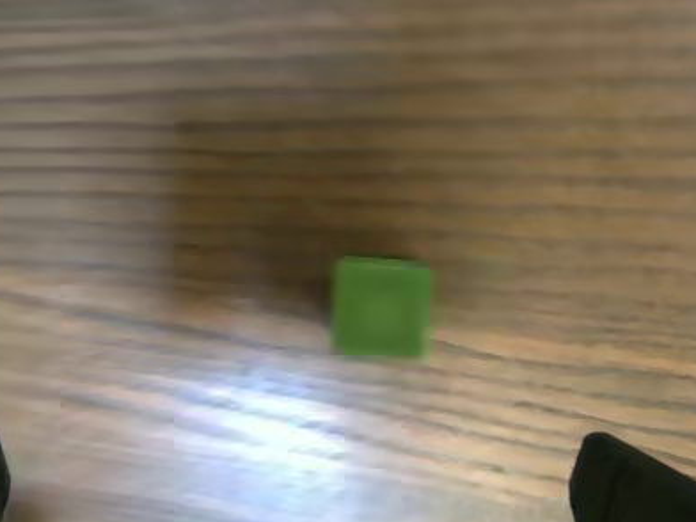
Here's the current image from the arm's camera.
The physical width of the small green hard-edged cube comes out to 2.7 centimeters.
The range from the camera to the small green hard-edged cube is 16.7 centimeters.
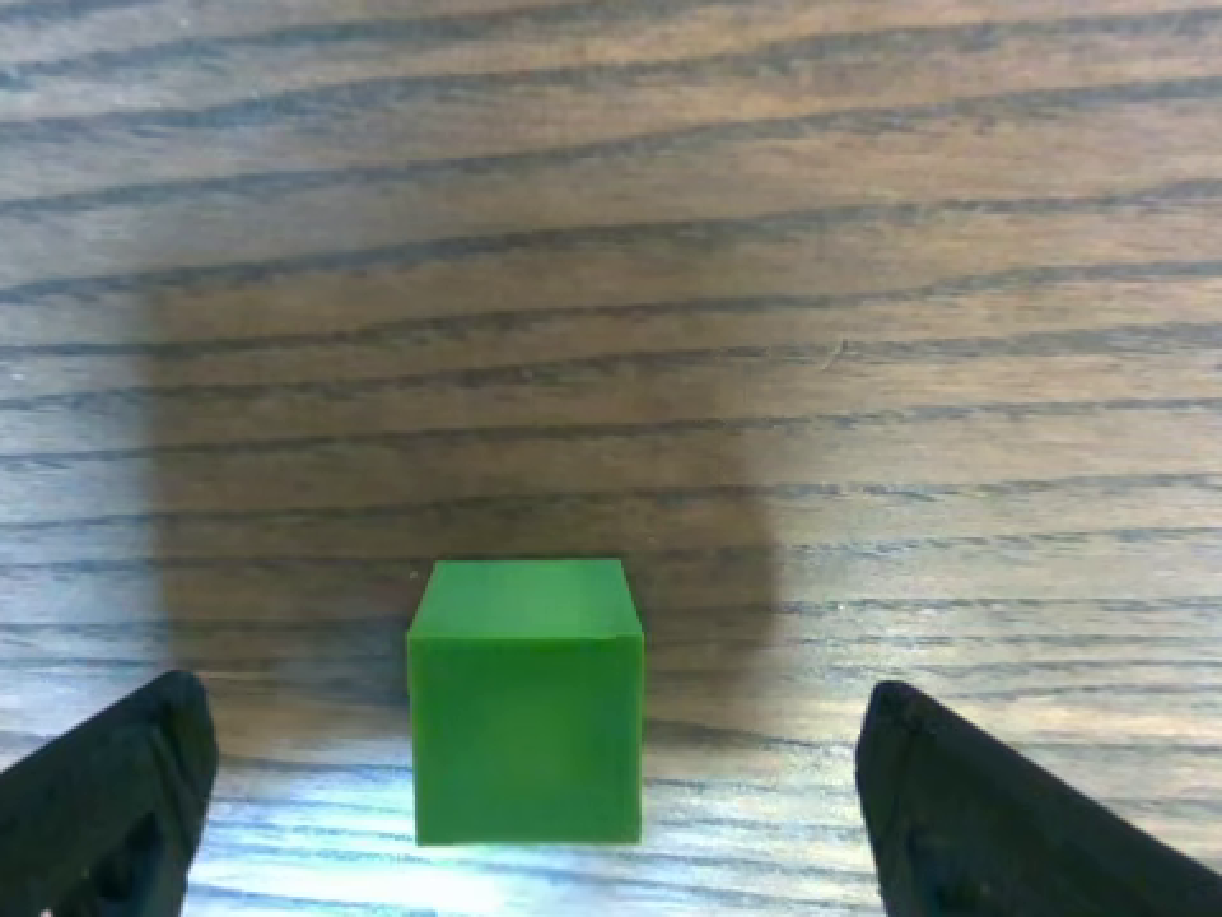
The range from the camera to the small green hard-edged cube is 9.6 centimeters.
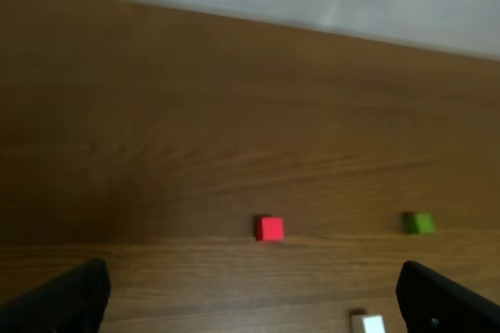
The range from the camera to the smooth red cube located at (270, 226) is 36.4 centimeters.
